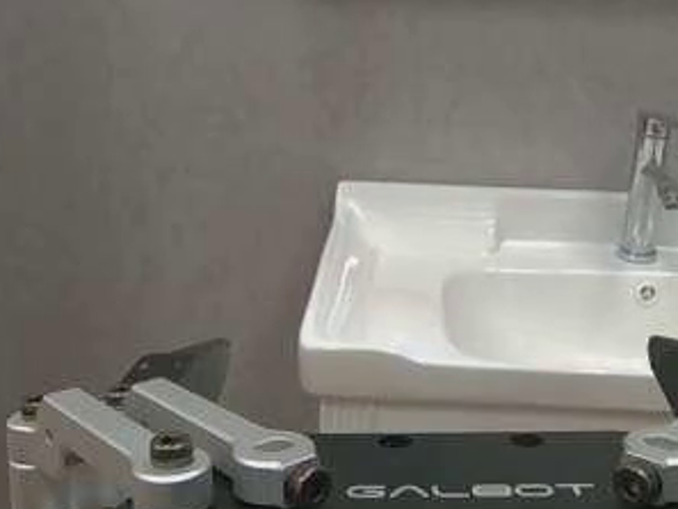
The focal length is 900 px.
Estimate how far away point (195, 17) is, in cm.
116.8
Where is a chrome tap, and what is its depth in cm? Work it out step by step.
Position in the image: (651, 188)
Endpoints: (644, 262), (667, 118)
Size in pixels = sqrt((667 - 644)^2 + (262 - 118)^2) = 146 px
Actual size ≈ 19.1 cm
Depth = focal length * actual size / size in pixels = 900 * 19.1 / 146 = 117.7 cm
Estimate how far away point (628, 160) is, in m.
1.194
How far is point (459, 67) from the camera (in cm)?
117.2
